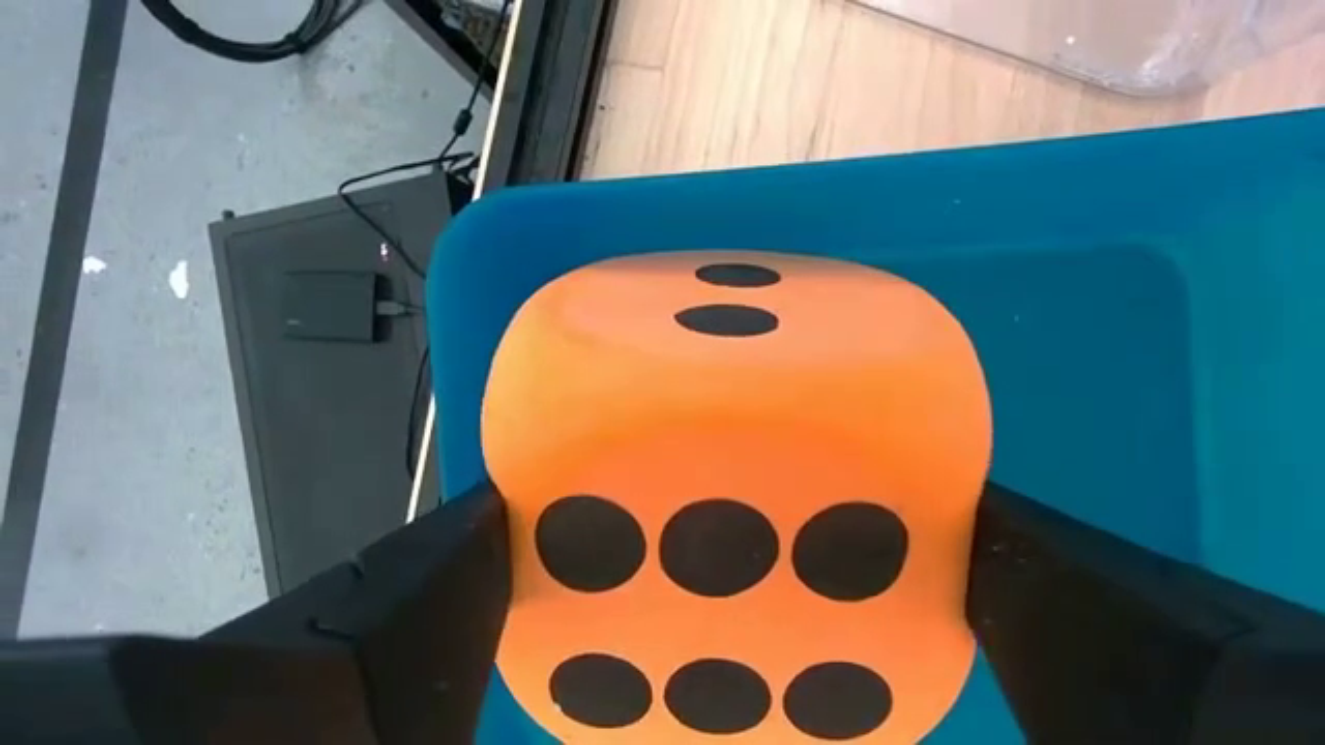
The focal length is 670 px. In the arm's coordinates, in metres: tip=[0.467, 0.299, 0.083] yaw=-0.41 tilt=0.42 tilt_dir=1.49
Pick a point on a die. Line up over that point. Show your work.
Die: at (738, 427)
Going straight down, the gripper lands at: (729, 496)
Error right in the picture ≈ 0.002 m
Error up in the picture ≈ 0.012 m
Picture right, in the arm's axes = (cos(yaw), sin(yaw)) = (cos(-0.41), sin(-0.41)) = (0.917, -0.399)
Picture up, in the arm's axes = (-sin(yaw), cos(yaw)) = (0.399, 0.917)
Move = error right * picture right + error up * picture up = 0.002 * (0.917, -0.399) + 0.012 * (0.399, 0.917) = (0.007, 0.010) m
Goal = tip + move = (0.467, 0.299) + (0.007, 0.010) = (0.474, 0.309) m
Distance to move = sqrt(0.007^2 + 0.010^2) = 0.012 m
Already lined up (within 0.02 m)? 0.012 < 0.02, so yes
